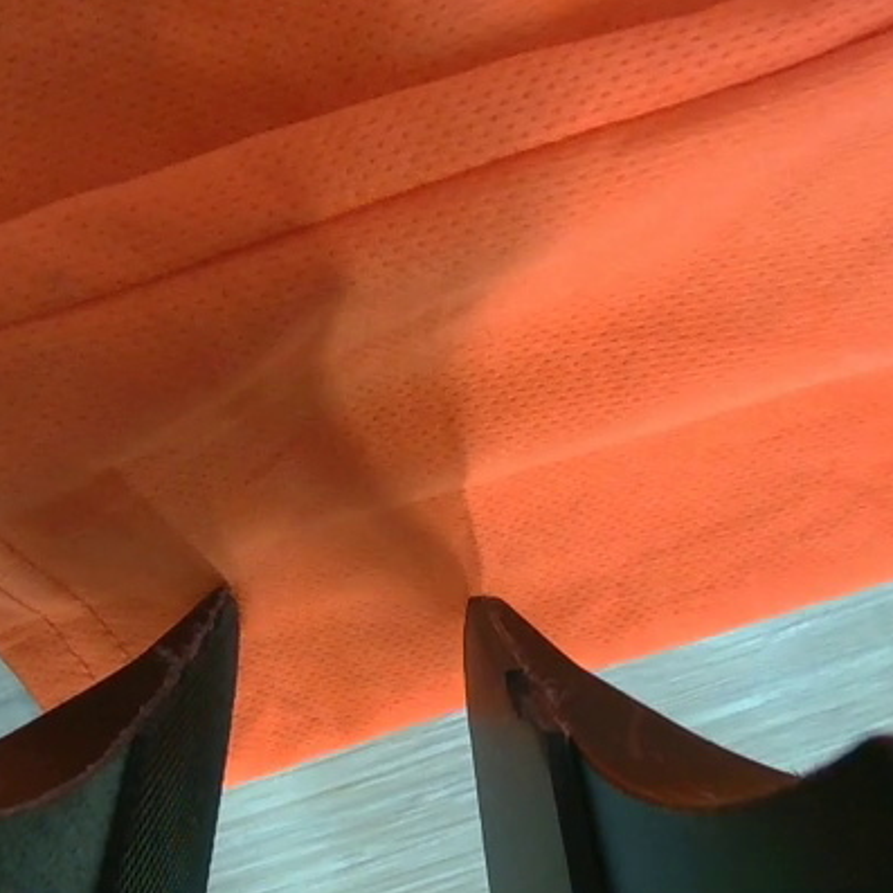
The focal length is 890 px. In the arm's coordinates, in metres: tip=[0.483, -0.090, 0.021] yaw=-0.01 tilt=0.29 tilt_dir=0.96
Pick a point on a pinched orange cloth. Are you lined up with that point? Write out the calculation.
Pinched orange cloth: pixel (635, 295)
Going straight down, the gripper lands at: (352, 592)
Offset right in the picture ≈ 0.038 m
Offset up in the picture ≈ 0.054 m
Picture right, in the arm's axes = (cos(yaw), sin(yaw)) = (cos(-0.01), sin(-0.01)) = (1.000, -0.010)
Picture up, in the arm's axes = (-sin(yaw), cos(yaw)) = (0.010, 1.000)
Move = offset right × picture right + offset up × picture up = 0.038 × (1.000, -0.010) + 0.054 × (0.010, 1.000) = (0.039, 0.054) m
Goal = tip + move = (0.483, -0.090) + (0.039, 0.054) = (0.522, -0.036) m
Length of the move = √(0.039² + 0.054²) = 0.067 m
Lined up (within 0.02 m)? 0.067 ≥ 0.02, so no
